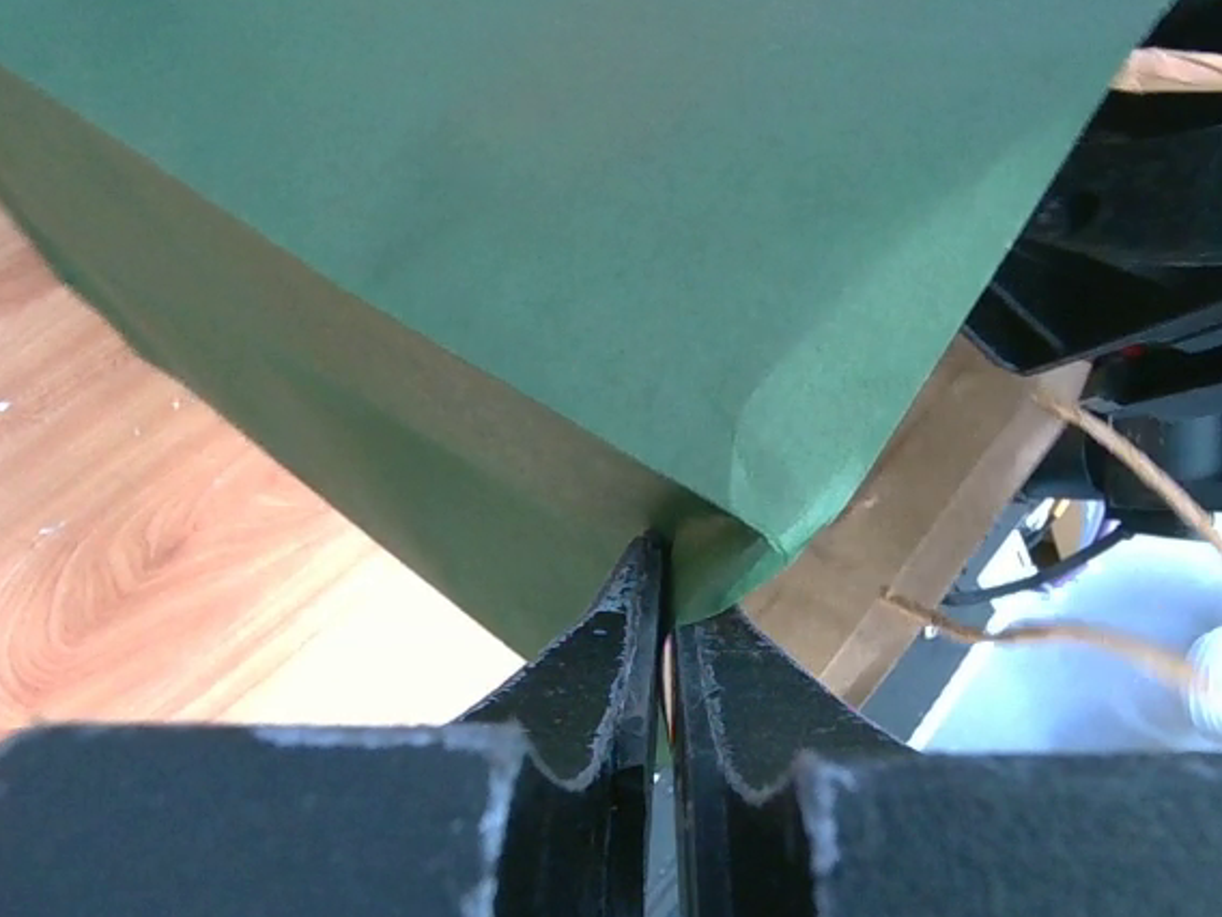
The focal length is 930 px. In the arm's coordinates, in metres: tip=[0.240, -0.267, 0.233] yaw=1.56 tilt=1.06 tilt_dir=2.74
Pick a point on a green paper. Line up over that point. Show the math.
Green paper: pixel (743, 108)
Spot straight below the gripper: (313, 516)
Error right in the image ≈ -0.005 m, after correcting for the viewing angle (in raw pixels, the point is right of the landing spot)
Error up in the image ≈ 0.064 m
Image right, in the arm's axes = (cos(yaw), sin(yaw)) = (cos(1.56), sin(1.56)) = (0.011, 1.000)
Image up, in the arm's axes = (-sin(yaw), cos(yaw)) = (-1.000, 0.011)
Move = error right · image right + error up · image up = -0.005 · (0.011, 1.000) + 0.064 · (-1.000, 0.011) = (-0.064, -0.004) m
New position = tip + move = (0.240, -0.267) + (-0.064, -0.004) = (0.176, -0.271) m
Distance to move = √((-0.064)² + (-0.004)²) = 0.064 m
Lined up already (within 0.02 m)? 0.064 ≥ 0.02, so no
